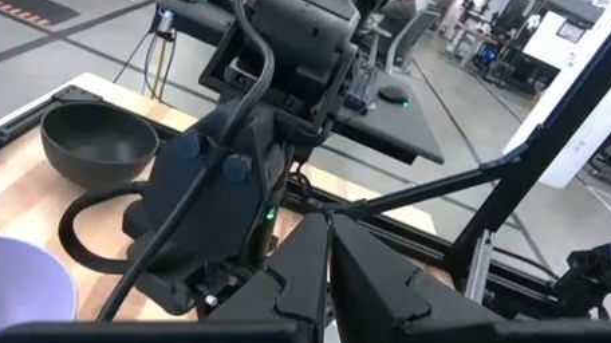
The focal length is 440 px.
Input: Which sits in front relative to the camera, the spot at column 456, row 164 or the spot at column 118, row 129? Answer in a sentence.
Output: The spot at column 118, row 129 sits closer.
Input: Could you estimate how far the spot at column 584, row 282 is from the camera? Give it in mm. Tell me briefly.
Output: Roughly 724 mm from the viewpoint.
Input: At what distance from the camera does the spot at column 448, row 278 appear? Give it in mm. Tell me briefly.
Output: 746 mm or so.
Input: 170 mm — is the spot at column 19, row 286 closer than that to the camera?
Output: No
